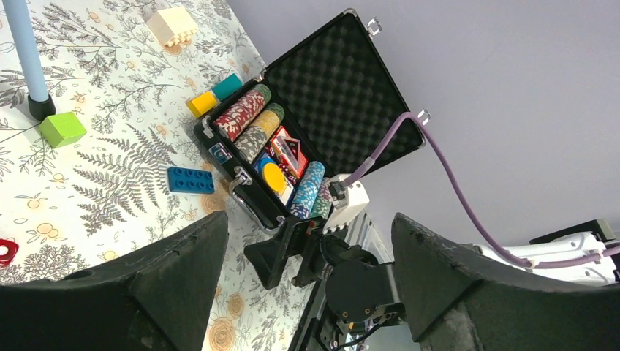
Depth reading at the spot at pixel (483, 224), in cm? A rough figure will do.
It's roughly 78 cm from the lens.
Estimate the distance that separates the spot at pixel (348, 31) and the spot at pixel (34, 172). Use cm. A rough figure will do.
They're about 49 cm apart.
Calculate the distance from the spot at pixel (404, 80) to the spot at pixel (483, 224). Use cm. A rough figure will do.
Just about 41 cm.
Guess how far the spot at pixel (573, 245) is from the lens. Use cm. A rough figure will do.
Roughly 38 cm from the viewpoint.
How far from the spot at pixel (179, 164) is the spot at pixel (582, 212), in cm? A rough figure will do.
I get 84 cm.
How far back from the lens is the spot at pixel (34, 172), in cm? A rough figure will do.
Its depth is about 29 cm.
How far is the spot at pixel (582, 212) from me, looking through this camera, in cm? A rough figure will do.
About 70 cm.
